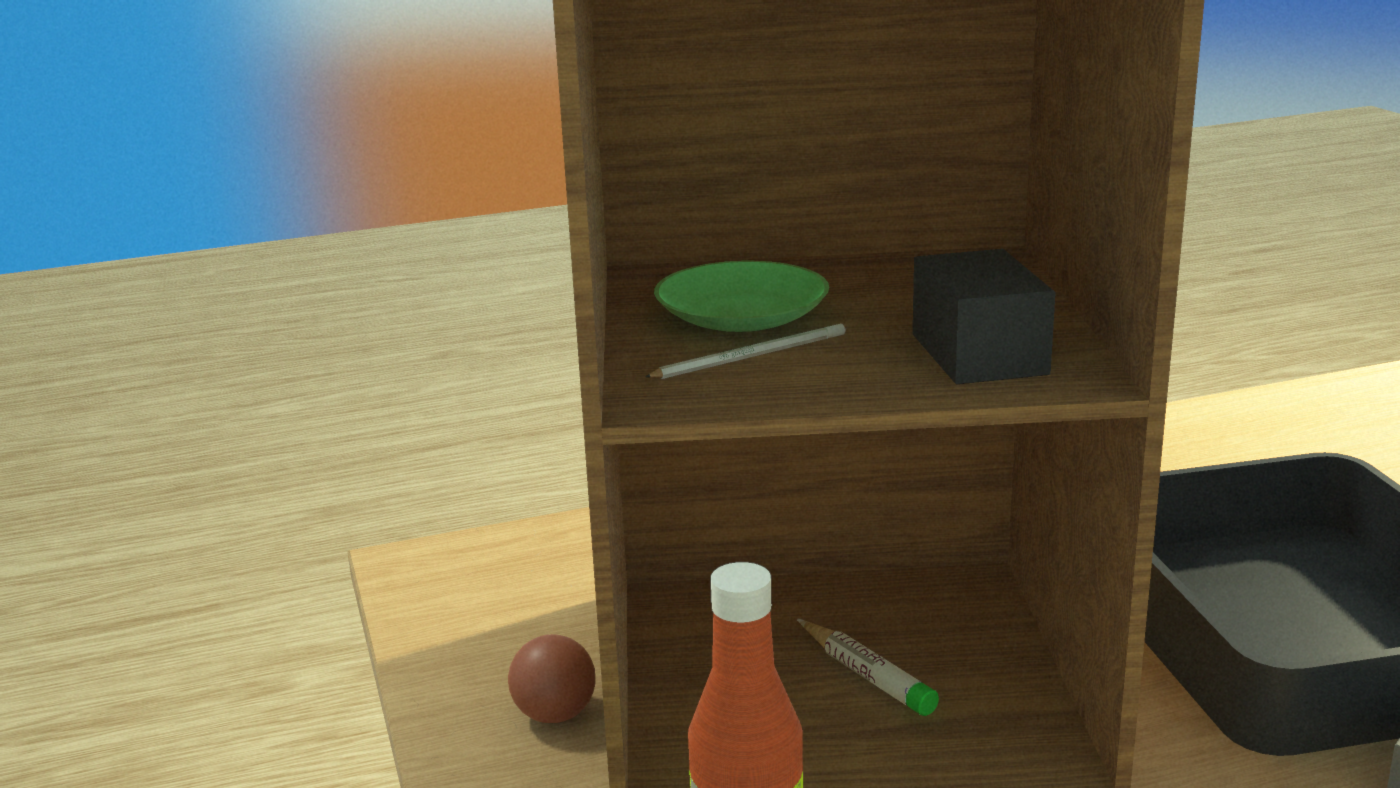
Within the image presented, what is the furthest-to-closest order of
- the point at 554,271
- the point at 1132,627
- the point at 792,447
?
the point at 554,271
the point at 792,447
the point at 1132,627

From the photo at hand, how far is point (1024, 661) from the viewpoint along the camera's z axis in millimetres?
1071

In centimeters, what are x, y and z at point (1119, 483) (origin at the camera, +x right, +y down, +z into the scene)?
(24.9, 5.3, 89.7)

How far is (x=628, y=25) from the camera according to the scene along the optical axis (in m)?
1.021

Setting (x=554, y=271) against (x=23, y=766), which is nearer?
(x=23, y=766)

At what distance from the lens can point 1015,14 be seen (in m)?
1.030

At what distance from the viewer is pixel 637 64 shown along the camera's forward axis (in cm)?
103.2

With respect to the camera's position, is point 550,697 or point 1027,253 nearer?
point 550,697

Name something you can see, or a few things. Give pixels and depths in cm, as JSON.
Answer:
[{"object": "ball", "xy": [551, 678], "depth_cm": 100.7}, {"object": "pencil", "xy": [747, 352], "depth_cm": 91.0}]

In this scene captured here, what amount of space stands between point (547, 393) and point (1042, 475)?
9.442 ft

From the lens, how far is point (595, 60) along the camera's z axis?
103.0 centimetres

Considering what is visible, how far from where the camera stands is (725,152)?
41.68 inches

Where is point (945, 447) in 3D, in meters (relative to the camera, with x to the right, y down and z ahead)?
(0.188, 0.041, 1.157)

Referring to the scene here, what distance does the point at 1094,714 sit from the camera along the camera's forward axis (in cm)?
97.5

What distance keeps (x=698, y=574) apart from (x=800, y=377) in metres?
0.348

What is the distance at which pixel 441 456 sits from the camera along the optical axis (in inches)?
139.97

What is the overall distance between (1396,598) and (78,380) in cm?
368.0

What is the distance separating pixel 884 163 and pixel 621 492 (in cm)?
31.9
